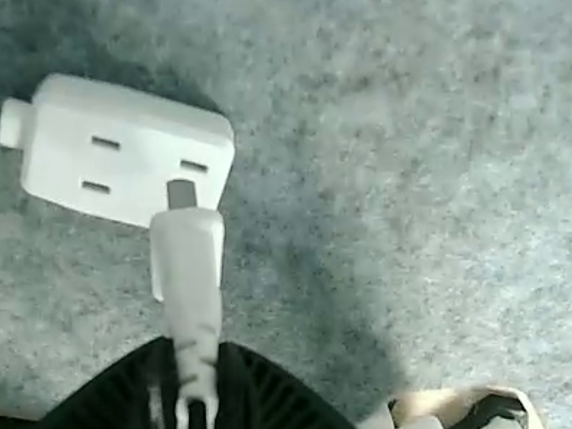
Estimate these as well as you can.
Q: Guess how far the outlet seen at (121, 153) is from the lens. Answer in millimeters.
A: That's 154 mm.
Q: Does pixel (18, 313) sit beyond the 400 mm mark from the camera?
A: No
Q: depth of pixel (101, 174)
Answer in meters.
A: It's 0.156 m away.
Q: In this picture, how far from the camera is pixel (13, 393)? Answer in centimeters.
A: About 20.8 cm.
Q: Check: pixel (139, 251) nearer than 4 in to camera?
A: No
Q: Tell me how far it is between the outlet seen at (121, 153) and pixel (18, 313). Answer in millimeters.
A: About 74 mm.
